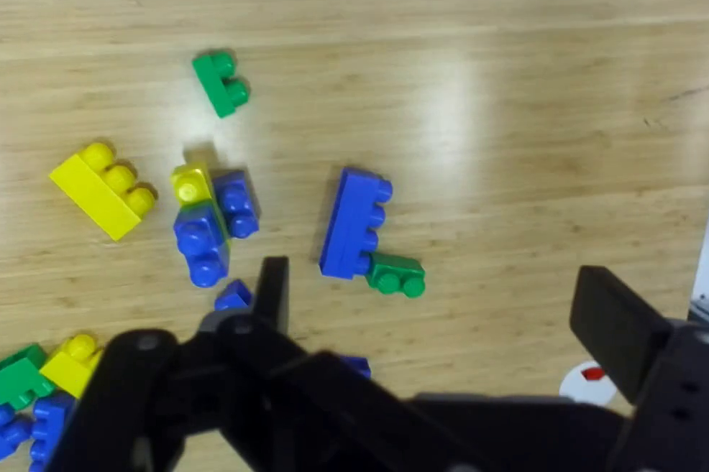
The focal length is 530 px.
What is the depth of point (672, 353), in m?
0.109
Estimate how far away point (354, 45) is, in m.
0.565
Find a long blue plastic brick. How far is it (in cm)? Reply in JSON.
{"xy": [346, 223], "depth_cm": 60.0}
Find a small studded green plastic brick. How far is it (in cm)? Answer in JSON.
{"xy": [396, 276], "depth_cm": 61.3}
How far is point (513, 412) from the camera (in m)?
0.095
